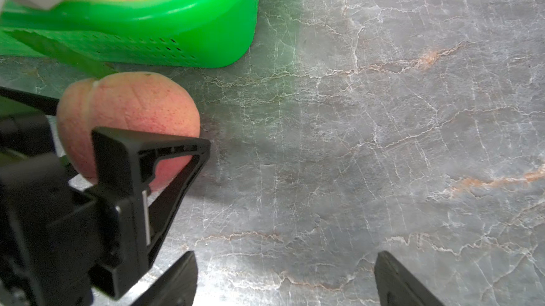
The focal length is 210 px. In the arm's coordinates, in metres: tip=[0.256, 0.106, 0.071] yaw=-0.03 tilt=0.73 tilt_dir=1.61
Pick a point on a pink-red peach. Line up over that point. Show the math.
Pink-red peach: at (138, 101)
Going straight down, the gripper lands at: (289, 242)
Error right in the picture ≈ -0.080 m
Error up in the picture ≈ 0.075 m
Picture right, in the arm's axes = (cos(yaw), sin(yaw)) = (cos(-0.03), sin(-0.03)) = (1.000, -0.030)
Picture up, in the arm's axes = (-sin(yaw), cos(yaw)) = (0.030, 1.000)
Move = error right * picture right + error up * picture up = -0.080 * (1.000, -0.030) + 0.075 * (0.030, 1.000) = (-0.078, 0.077) m
Goal = tip + move = (0.256, 0.106) + (-0.078, 0.077) = (0.178, 0.183) m
Length of the move = sqrt((-0.078)^2 + 0.077^2) = 0.110 m
Lined up before moving (within 0.02 m)? 0.110 >= 0.02, so no
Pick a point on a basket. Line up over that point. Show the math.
Basket: at (190, 27)
Going straight down, the gripper lands at: (289, 242)
Error right in the picture ≈ -0.042 m
Error up in the picture ≈ 0.098 m
Picture right, in the arm's axes = (cos(yaw), sin(yaw)) = (cos(-0.03), sin(-0.03)) = (1.000, -0.030)
Picture up, in the arm's axes = (-sin(yaw), cos(yaw)) = (0.030, 1.000)
Move = error right * picture right + error up * picture up = -0.042 * (1.000, -0.030) + 0.098 * (0.030, 1.000) = (-0.039, 0.099) m
Goal = tip + move = (0.256, 0.106) + (-0.039, 0.099) = (0.217, 0.205) m
Length of the move = sqrt((-0.039)^2 + 0.099^2) = 0.106 m
Lined up before moving (within 0.02 m)? 0.106 >= 0.02, so no
